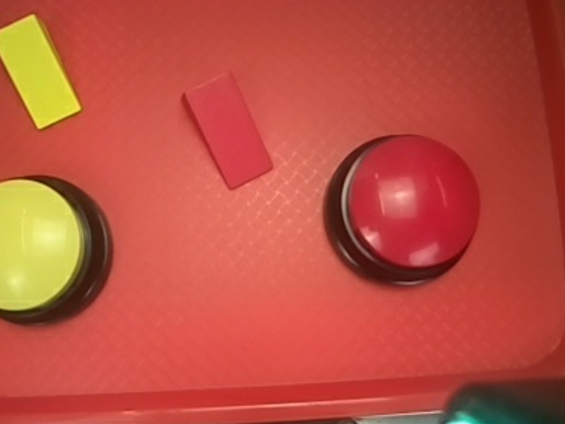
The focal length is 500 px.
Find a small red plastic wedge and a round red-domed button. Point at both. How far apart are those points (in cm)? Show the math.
Small red plastic wedge: pixel (227, 132), depth ≈ 29.3 cm
Round red-domed button: pixel (408, 203), depth ≈ 27.1 cm
Gap in the image plane ≈ 10.9 cm
Depth gap = 29.3 − 27.1 = 2.2 cm
Total distance = √(gap in the image plane² + depth gap²) = √(10.9² + 2.2²) = 11.1 cm
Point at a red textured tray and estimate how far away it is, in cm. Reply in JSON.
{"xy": [253, 350], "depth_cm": 29.7}
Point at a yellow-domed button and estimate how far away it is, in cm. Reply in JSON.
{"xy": [24, 244], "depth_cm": 26.4}
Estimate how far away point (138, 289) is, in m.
0.298
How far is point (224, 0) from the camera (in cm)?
31.2
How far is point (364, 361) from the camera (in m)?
0.298
